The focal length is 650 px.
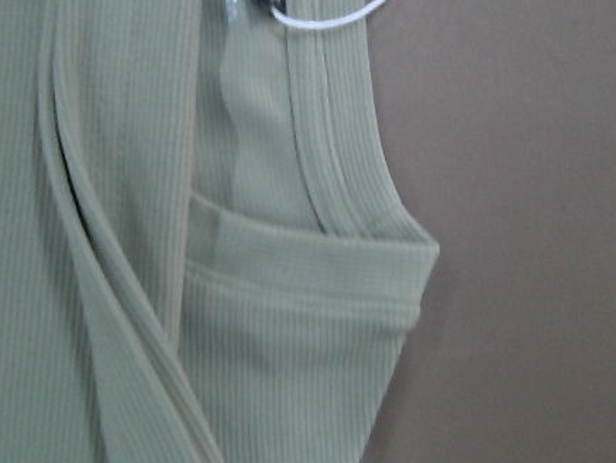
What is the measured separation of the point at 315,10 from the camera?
0.661 feet

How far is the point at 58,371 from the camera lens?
0.182 meters

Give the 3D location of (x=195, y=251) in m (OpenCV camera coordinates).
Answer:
(-0.033, 0.006, 0.192)

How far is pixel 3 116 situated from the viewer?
0.595 ft

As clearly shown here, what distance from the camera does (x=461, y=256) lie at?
211mm

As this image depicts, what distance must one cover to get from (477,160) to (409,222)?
0.032 meters

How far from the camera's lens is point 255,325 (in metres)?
0.196

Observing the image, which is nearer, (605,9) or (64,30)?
(64,30)

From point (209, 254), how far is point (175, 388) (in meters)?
0.040

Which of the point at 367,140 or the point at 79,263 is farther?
the point at 367,140

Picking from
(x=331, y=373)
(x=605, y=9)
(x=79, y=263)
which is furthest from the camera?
(x=605, y=9)

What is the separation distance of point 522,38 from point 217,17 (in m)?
0.101

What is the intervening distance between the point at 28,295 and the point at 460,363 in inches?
5.21

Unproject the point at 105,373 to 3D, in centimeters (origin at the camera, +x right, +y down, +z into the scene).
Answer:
(-5.6, 3.9, 17.8)

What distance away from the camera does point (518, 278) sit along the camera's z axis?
0.704ft

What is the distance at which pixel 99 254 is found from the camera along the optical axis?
0.182 metres

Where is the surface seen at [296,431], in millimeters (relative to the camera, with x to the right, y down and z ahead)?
(-3, 61, 198)

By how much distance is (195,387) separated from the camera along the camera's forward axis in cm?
19.2

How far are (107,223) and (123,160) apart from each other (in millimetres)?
19

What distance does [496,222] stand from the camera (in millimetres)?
214

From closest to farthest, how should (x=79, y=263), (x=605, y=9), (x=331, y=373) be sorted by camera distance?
(x=79, y=263)
(x=331, y=373)
(x=605, y=9)

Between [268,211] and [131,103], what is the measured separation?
0.166 feet

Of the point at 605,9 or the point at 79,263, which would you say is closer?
the point at 79,263
